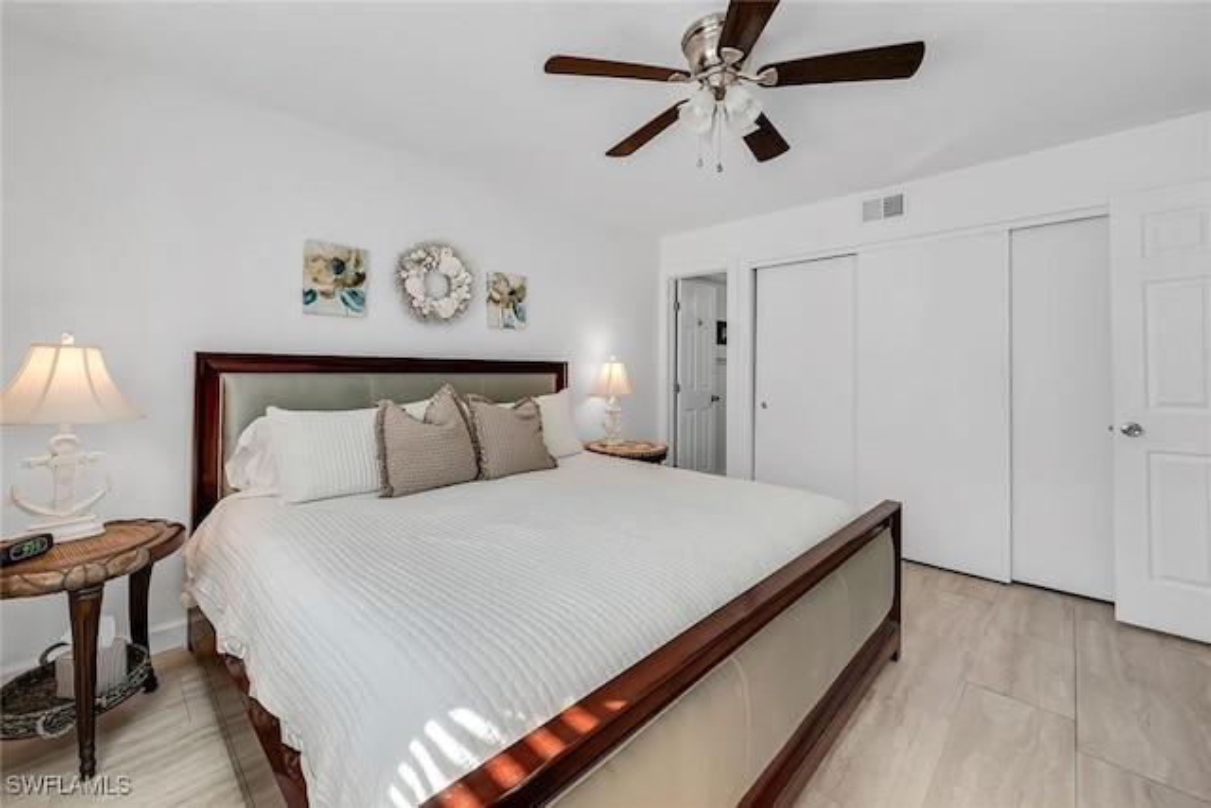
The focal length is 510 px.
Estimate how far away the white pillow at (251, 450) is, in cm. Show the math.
Endpoints: (257, 417), (257, 495)
Real span ≈ 32.1 cm
Apparent span = 495 − 417 = 78 px
Depth = focal length × real span ÷ apparent span = 510 × 32.1 ÷ 78 = 209.9 cm
